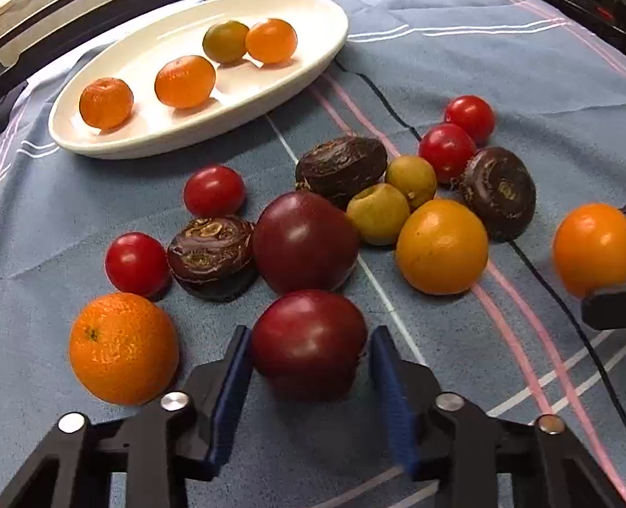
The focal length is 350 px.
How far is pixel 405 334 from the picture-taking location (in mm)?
130

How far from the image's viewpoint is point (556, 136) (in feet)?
0.567

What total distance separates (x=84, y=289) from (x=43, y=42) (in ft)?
1.368

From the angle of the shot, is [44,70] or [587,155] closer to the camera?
[587,155]

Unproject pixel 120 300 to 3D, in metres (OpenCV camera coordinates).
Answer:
(-0.072, 0.018, 0.117)

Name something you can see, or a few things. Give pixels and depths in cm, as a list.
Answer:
- dark red plum (309, 340): 10.0 cm

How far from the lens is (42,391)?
4.93 inches

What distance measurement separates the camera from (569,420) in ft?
0.328

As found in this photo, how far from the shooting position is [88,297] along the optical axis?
152 mm

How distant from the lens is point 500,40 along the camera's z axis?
264 millimetres

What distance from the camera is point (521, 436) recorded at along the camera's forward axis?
0.066 metres

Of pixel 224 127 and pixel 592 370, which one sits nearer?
pixel 592 370

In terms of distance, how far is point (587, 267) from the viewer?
0.087 m

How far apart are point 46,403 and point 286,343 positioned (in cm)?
13.2

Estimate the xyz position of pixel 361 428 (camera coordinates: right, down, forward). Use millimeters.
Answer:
(17, 62, 113)

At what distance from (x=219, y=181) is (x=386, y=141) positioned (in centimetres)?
9.8

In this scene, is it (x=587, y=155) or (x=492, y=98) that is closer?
(x=587, y=155)

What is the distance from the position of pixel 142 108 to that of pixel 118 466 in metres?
0.251
